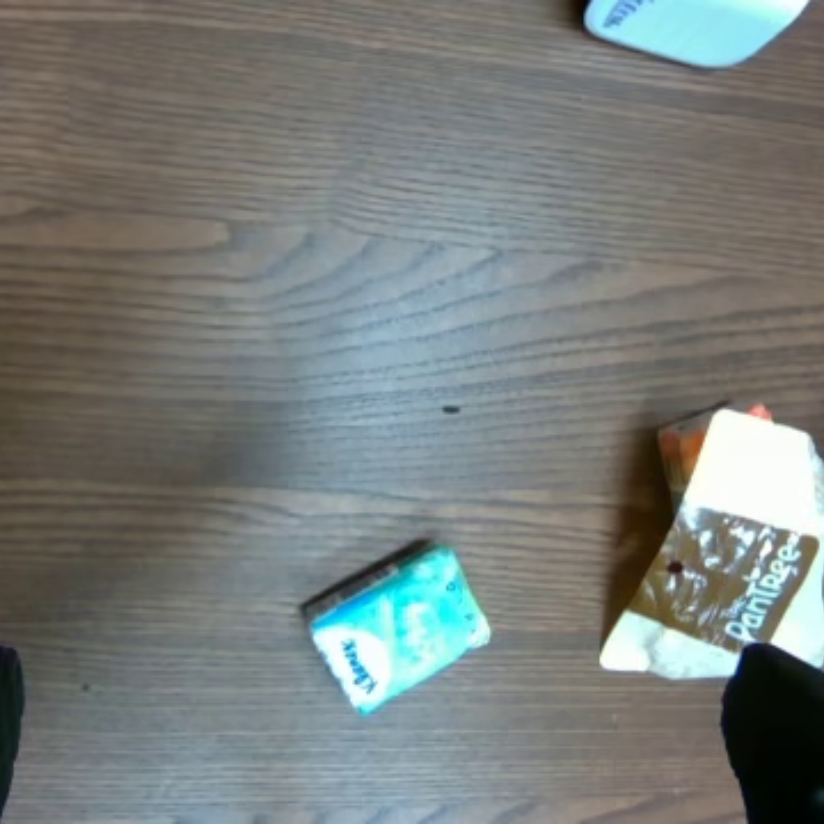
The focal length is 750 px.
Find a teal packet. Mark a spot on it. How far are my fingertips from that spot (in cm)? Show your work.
Where the fingertips would meet: at (359, 677), depth ≈ 9.5 cm
Teal packet: at (399, 621), depth ≈ 34.1 cm
Ahead = object depth - fingertip depth = 34.1 - 9.5 = 24.6 cm
Right of the fingertips ≈ 1.6 cm
Down from the fingertips ≈ 6.1 cm
Straight-line distance = √(ahead² + right² + down²) = √(24.6² + 1.6² + 6.1²) = 25.4 cm
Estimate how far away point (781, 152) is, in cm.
39.4
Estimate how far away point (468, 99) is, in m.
0.362
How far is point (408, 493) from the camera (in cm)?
36.8
